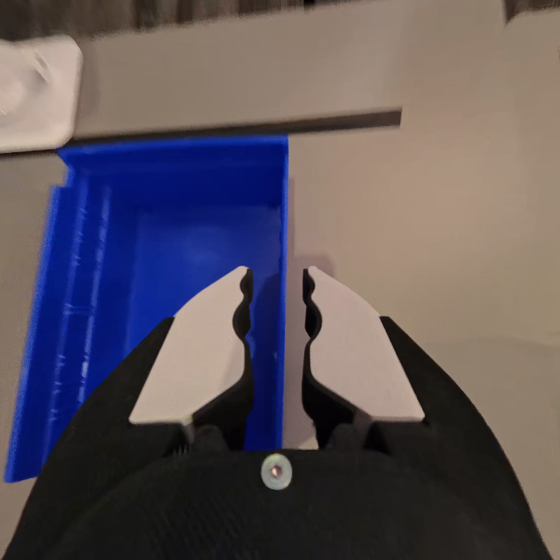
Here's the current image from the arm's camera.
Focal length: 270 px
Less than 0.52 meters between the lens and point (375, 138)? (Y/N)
Y.

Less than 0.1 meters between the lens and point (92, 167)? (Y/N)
N.

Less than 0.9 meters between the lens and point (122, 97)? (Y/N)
Y.

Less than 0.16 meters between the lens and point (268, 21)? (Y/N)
N.

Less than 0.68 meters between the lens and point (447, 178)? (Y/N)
Y.

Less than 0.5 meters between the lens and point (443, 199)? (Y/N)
Y.

